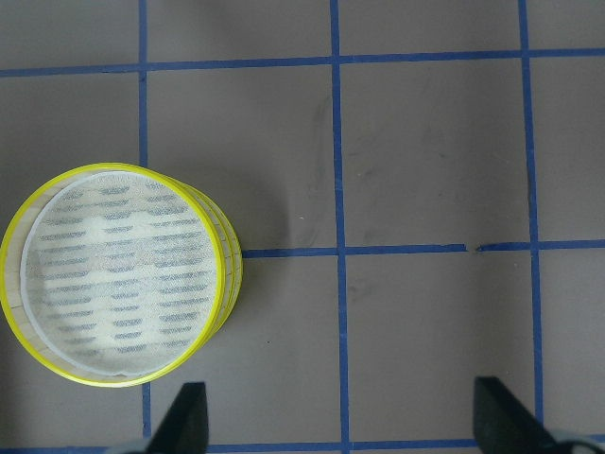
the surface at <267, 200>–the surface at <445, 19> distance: 315 millimetres.
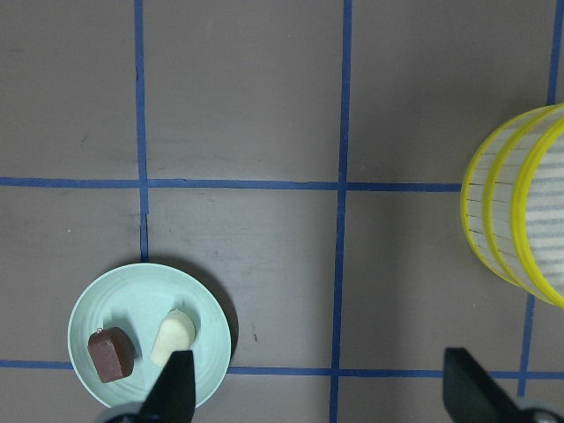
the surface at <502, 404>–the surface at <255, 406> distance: 473 millimetres.
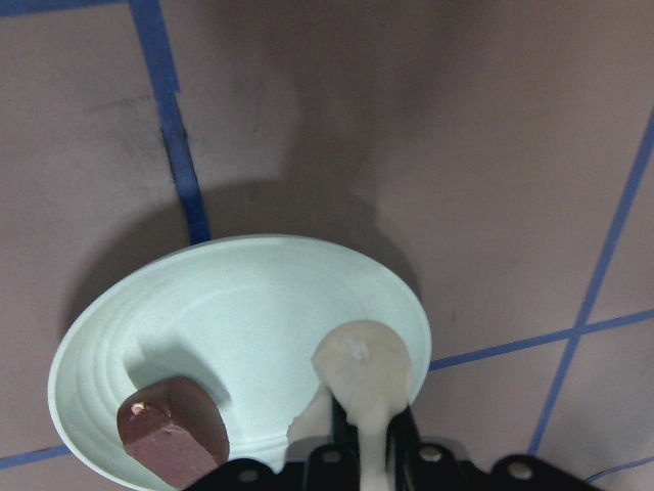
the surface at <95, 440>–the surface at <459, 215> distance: 229 millimetres.
